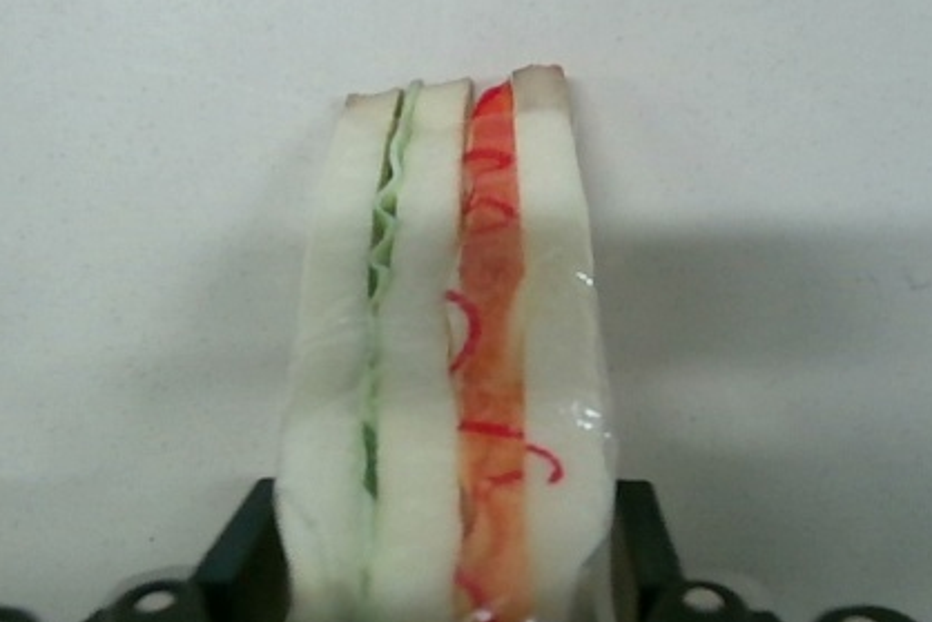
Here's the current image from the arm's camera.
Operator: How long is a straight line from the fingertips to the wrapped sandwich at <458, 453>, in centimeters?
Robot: Right now, the wrapped sandwich at <458, 453> is 4.3cm from the gripper tips.
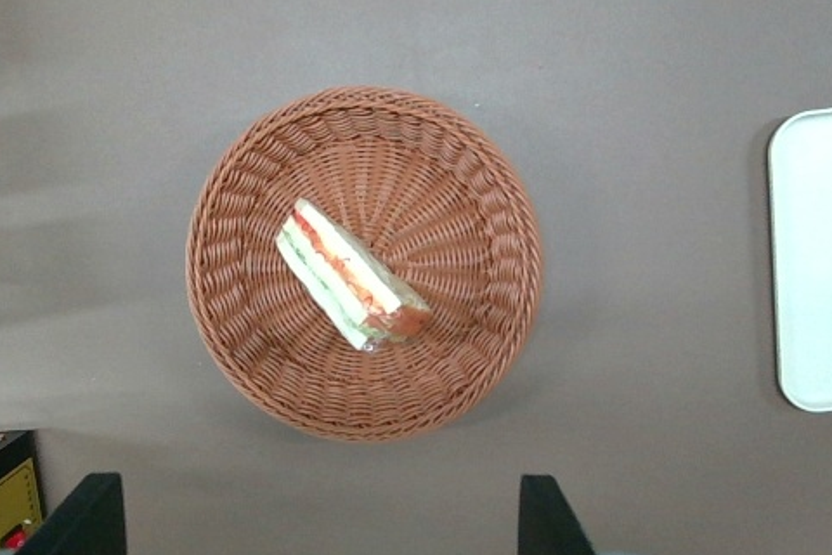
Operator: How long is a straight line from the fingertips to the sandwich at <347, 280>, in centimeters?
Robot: Right now, the sandwich at <347, 280> is 34.8cm from the gripper tips.
